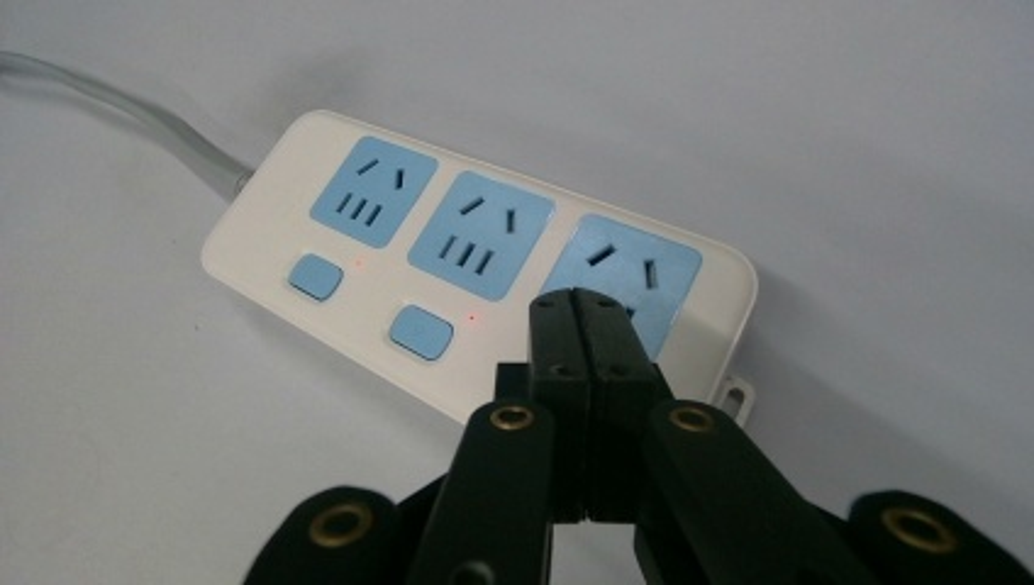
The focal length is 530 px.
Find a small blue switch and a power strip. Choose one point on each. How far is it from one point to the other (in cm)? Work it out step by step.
Small blue switch: pixel (420, 332), depth ≈ 14.3 cm
Power strip: pixel (386, 237), depth ≈ 15.8 cm
Difference in the image plane ≈ 3.0 cm
Depth difference = 15.8 − 14.3 = 1.5 cm
Straight-line distance = √(difference in the image plane² + depth difference²) = √(3.0² + 1.5²) = 3.4 cm
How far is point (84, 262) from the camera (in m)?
0.231
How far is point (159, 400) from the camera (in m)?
0.191
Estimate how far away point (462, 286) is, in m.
0.146
